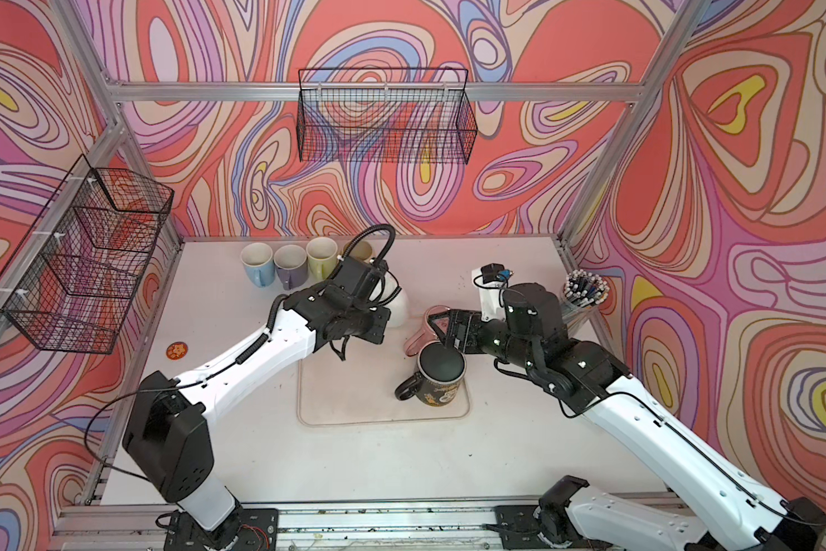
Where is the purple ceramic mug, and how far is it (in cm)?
(291, 266), 106.0 cm
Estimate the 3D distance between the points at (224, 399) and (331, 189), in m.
0.790
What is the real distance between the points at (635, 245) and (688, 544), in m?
0.679
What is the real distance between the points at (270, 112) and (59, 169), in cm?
45.1
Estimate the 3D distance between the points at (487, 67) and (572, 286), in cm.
52.0
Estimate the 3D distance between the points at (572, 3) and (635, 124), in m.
0.329
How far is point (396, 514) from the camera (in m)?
0.783
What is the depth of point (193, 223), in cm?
122.8
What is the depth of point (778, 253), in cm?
64.6
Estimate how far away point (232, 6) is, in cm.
80.9
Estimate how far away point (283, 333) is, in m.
0.532
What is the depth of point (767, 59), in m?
0.657
